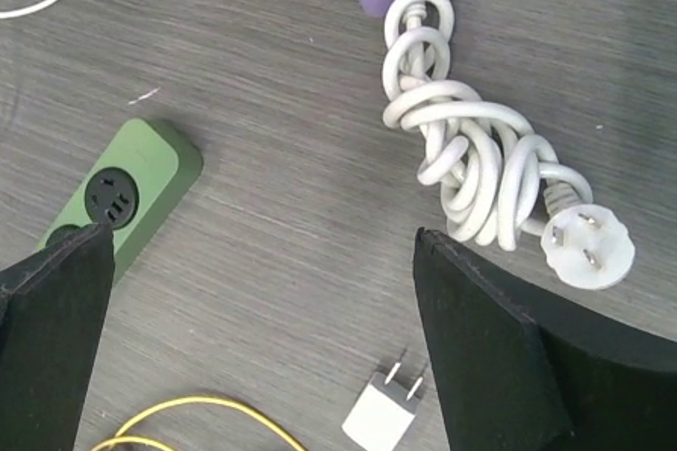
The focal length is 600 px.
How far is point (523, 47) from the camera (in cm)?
29.7
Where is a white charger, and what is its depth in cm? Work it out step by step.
Position in the image: (380, 418)
Edge pixels: (362, 393), (411, 424)
Apparent size = √((411 - 362)² + (424 - 393)²) = 58 px
Real size ≈ 2.7 cm
Depth = focal length · real size / apparent size = 600 · 2.7 / 58 = 27.9 cm
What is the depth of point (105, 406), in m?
0.37
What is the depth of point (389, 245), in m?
0.32
